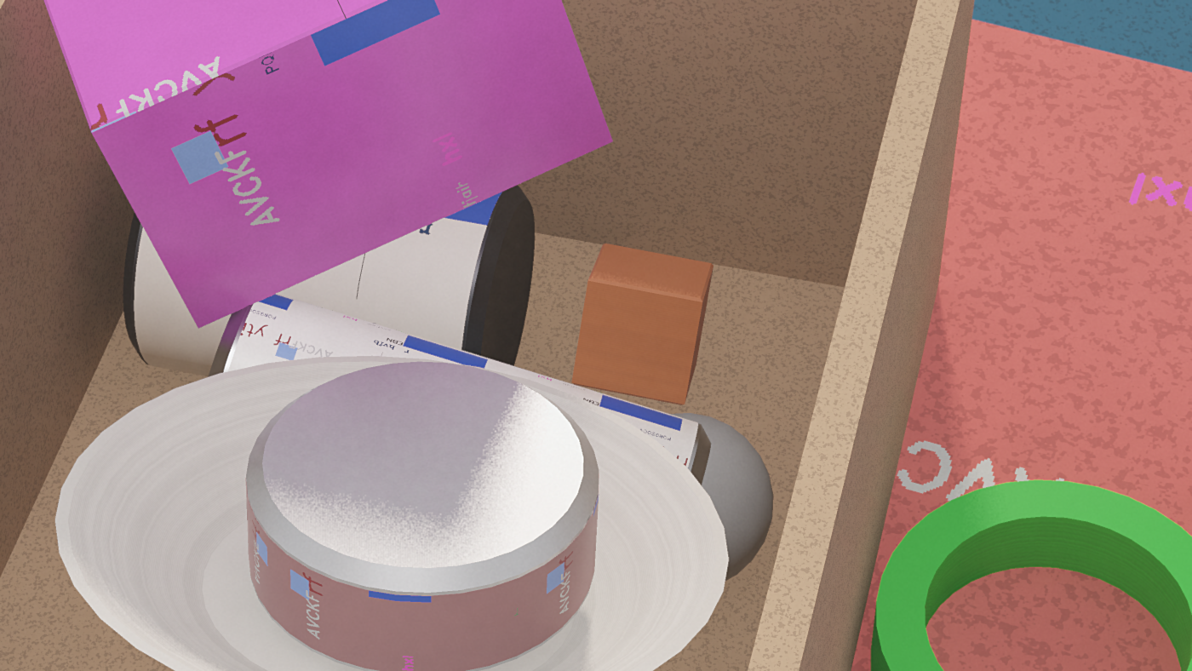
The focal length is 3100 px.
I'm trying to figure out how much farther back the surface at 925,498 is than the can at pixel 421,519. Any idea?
0.209 meters.

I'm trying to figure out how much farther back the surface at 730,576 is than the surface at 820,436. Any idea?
0.162 meters.

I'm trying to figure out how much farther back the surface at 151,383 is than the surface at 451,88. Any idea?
0.157 meters.

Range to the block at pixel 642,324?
0.838 meters.

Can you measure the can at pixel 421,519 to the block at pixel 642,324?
0.131 meters.

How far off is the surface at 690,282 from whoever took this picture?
0.845 meters.

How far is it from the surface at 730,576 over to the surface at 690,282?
0.097 meters.

